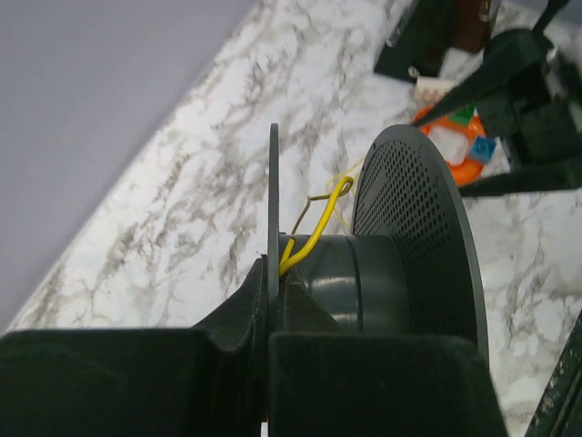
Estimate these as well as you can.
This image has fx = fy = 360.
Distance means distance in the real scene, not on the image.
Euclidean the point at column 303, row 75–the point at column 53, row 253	52.0 centimeters.
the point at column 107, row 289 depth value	56.3 centimeters.
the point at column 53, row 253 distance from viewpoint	57.9 centimeters.
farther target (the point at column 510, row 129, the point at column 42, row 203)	The point at column 42, row 203.
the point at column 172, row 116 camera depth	63.7 centimeters.
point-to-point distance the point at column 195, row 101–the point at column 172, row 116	4.9 centimeters.
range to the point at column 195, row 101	64.1 centimeters.
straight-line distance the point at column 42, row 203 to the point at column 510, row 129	59.1 centimeters.
